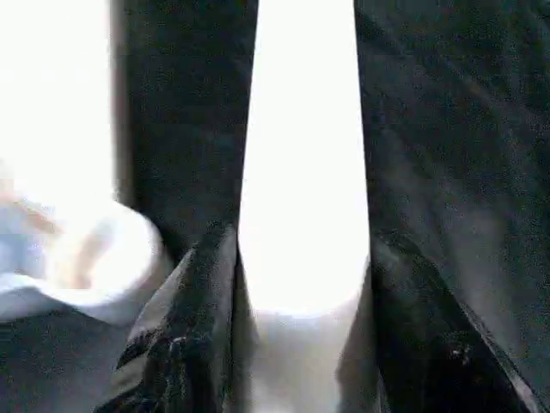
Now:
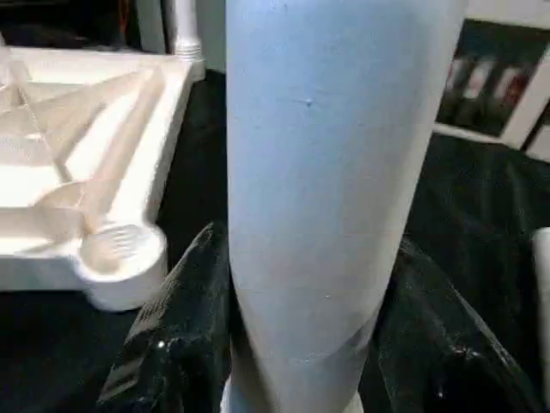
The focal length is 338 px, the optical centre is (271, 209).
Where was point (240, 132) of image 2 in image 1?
moved
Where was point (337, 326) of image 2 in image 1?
moved
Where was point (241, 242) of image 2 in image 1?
moved
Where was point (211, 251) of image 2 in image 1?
on the gripper
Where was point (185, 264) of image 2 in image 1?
on the gripper
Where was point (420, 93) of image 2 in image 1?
moved
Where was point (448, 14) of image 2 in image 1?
moved
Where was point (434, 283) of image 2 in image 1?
on the gripper
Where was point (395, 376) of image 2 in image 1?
on the gripper
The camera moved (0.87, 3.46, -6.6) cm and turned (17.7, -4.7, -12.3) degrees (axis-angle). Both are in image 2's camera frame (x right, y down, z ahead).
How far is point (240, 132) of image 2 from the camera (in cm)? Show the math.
Same point in image 1: it moved, so can't triangulate
Estimated depth: about 5.5 cm
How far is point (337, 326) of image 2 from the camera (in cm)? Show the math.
Same point in image 1: it moved, so can't triangulate
Estimated depth: about 6.7 cm
